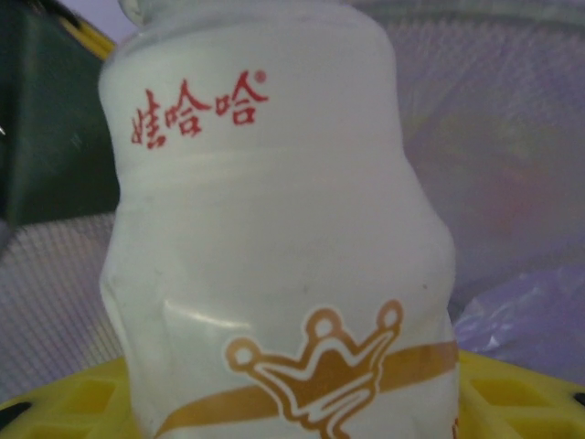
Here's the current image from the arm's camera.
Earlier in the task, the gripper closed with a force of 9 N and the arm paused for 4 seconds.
1. Is the white drink bottle at pixel (274,255) more than 10 cm from where the picture was taken? Return a boolean.
false
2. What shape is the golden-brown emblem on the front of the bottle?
A three-pointed crown
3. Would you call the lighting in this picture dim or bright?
Dim
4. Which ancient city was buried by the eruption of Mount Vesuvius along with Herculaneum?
Pompeii was buried by the eruption in AD 79.
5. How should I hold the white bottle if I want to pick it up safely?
Grip it gently around its sides and keep it upright so you don't crush it.
6. From the camera, how far is pixel (77,389)? Use centimetres. Digits only.
6.9
7. Does pixel (143,87) fall at a range of less than 4 cm from the camera? Return a boolean.
false
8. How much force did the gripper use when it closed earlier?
The gripper closed with a force of 9 N.
